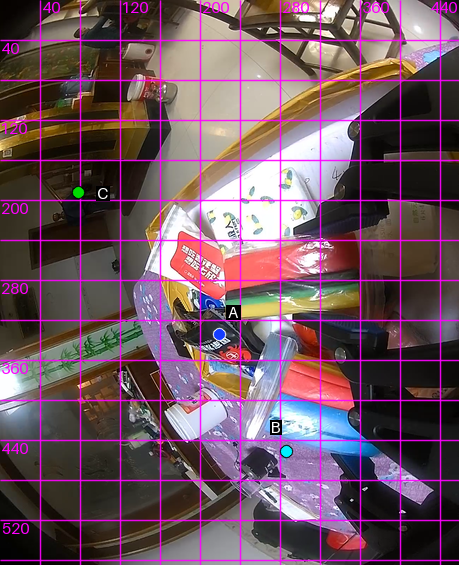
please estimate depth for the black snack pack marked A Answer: 163 mm
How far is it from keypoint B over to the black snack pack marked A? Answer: 284 mm
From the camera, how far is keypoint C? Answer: 2105 mm
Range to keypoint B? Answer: 270 mm
